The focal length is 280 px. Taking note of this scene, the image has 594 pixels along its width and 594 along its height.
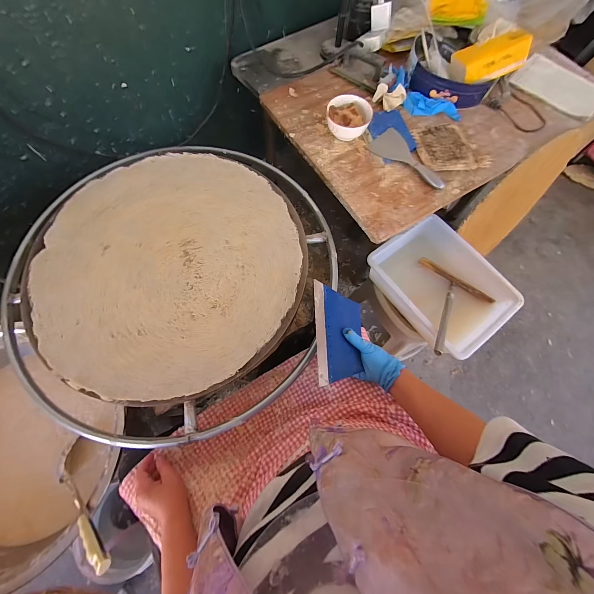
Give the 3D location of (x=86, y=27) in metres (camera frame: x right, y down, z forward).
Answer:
(-0.504, -0.646, 0.663)

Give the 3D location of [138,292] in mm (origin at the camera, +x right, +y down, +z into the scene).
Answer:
(-324, -9, 564)

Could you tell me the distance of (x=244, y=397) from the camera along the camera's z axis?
24.83 inches

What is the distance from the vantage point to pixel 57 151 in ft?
2.707

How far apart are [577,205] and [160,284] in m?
1.930

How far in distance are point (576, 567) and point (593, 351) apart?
152.1 centimetres

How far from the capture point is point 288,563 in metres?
0.241

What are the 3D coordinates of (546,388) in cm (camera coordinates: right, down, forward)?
(98.3, 36.2, 109.1)

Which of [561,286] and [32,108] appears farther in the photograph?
[561,286]

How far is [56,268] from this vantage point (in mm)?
572

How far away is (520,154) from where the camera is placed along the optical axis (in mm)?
762

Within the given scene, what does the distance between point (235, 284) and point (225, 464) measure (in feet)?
1.180

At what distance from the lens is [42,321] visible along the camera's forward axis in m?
0.540

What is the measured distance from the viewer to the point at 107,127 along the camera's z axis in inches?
33.87

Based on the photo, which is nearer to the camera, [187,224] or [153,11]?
[187,224]

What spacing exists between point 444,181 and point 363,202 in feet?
0.732

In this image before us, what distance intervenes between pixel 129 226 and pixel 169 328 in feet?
0.855

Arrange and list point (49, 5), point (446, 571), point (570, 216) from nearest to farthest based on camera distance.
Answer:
point (446, 571), point (49, 5), point (570, 216)

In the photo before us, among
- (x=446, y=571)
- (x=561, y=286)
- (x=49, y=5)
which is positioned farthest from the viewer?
(x=561, y=286)

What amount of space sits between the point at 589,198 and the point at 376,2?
1.473 metres

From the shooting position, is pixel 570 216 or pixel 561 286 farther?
pixel 570 216

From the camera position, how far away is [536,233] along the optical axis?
1.382 meters

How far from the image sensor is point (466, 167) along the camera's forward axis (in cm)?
73.3
